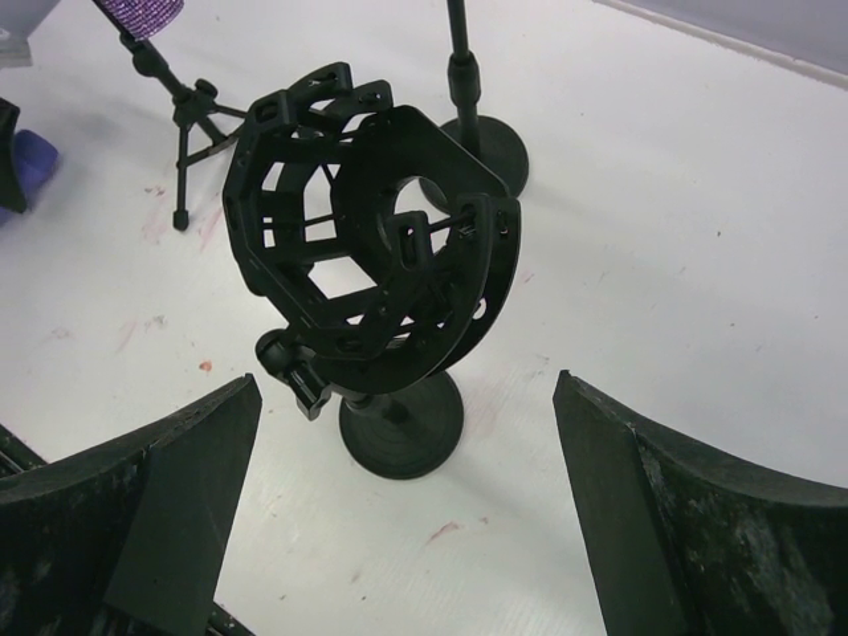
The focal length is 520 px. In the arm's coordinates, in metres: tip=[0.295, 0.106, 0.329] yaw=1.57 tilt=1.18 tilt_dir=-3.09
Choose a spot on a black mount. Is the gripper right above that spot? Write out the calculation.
Black mount: at (371, 265)
Where the gripper would land: (469, 454)
Offset right in the image ~ -0.022 m
Offset up in the image ~ 0.059 m
Image right, in the arm's axes = (cos(yaw), sin(yaw)) = (cos(1.57), sin(1.57)) = (0.001, 1.000)
Image up, in the arm's axes = (-sin(yaw), cos(yaw)) = (-1.000, 0.001)
Move = offset right * image right + offset up * image up = -0.022 * (0.001, 1.000) + 0.059 * (-1.000, 0.001) = (-0.059, -0.022) m
Goal = tip + move = (0.295, 0.106) + (-0.059, -0.022) = (0.236, 0.084) m
Distance to move = sqrt((-0.059)**2 + (-0.022)**2) = 0.063 m
Lined up (within 0.02 m)? 0.063 >= 0.02, so no
